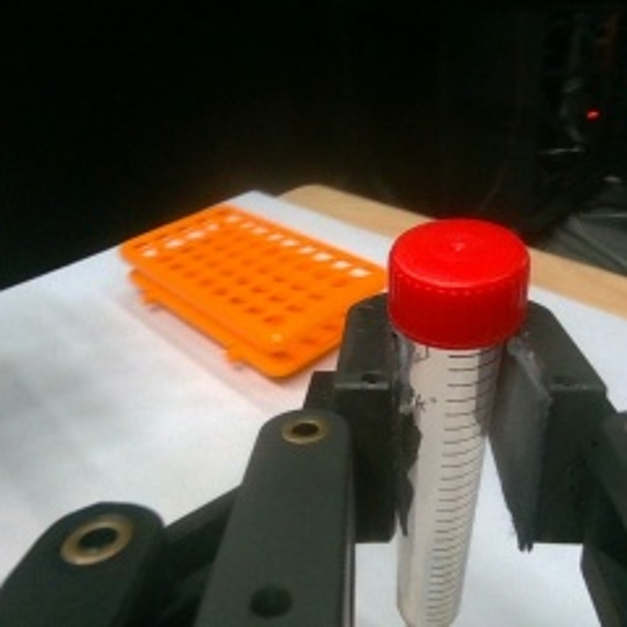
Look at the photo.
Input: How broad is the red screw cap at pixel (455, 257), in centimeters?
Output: ~1.7 centimeters
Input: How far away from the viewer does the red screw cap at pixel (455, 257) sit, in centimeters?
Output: ~7.4 centimeters
